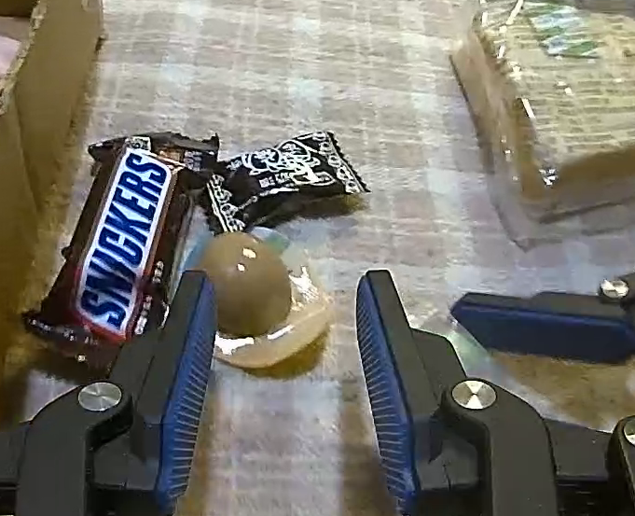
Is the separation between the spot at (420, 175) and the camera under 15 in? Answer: Yes
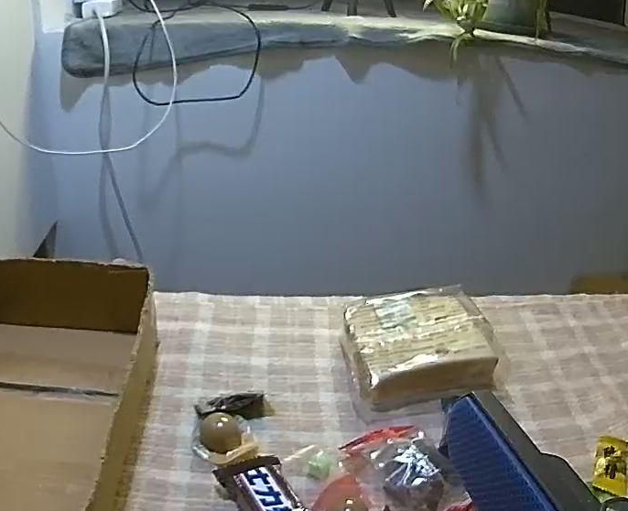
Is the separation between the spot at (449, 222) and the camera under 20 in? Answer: No
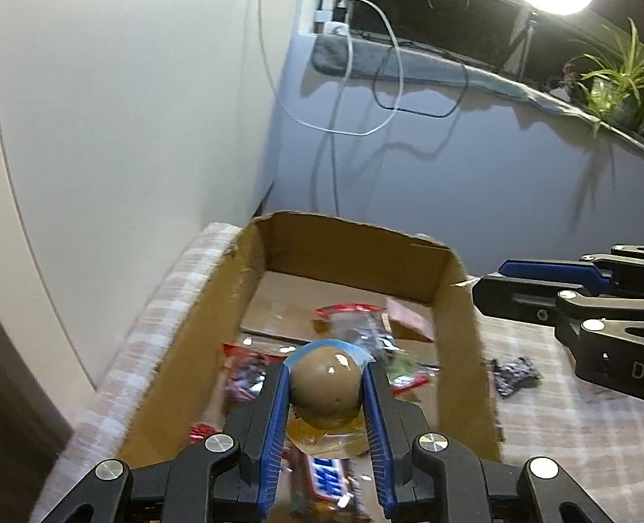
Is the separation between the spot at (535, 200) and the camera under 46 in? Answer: Yes
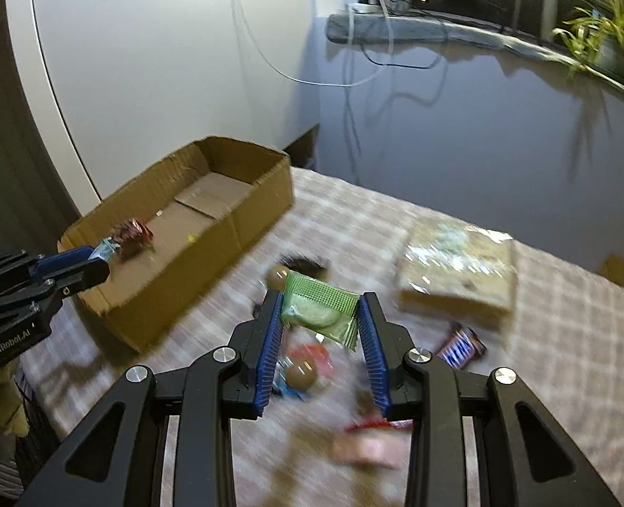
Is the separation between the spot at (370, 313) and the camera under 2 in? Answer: No
